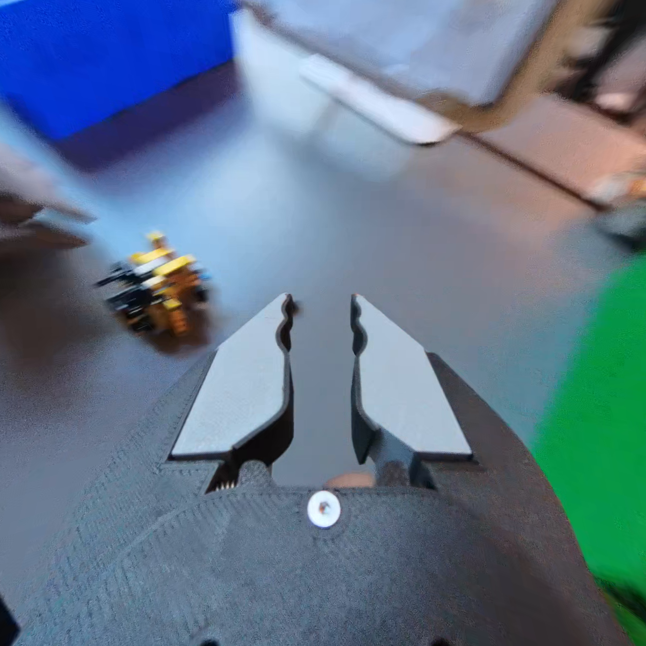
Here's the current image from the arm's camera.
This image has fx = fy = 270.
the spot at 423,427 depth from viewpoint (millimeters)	69
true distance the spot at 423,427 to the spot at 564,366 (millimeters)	252
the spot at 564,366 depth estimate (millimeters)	238
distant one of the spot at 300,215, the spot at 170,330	spot at 300,215
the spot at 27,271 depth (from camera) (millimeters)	240
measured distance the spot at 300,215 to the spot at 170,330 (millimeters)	167
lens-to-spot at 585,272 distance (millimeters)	279
